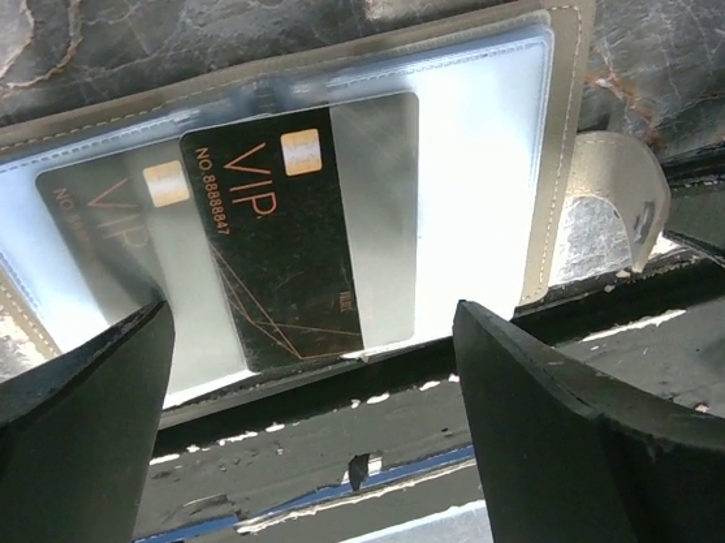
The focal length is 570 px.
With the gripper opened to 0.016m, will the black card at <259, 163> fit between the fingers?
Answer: Nope.
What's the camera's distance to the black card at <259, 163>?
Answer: 0.130m.
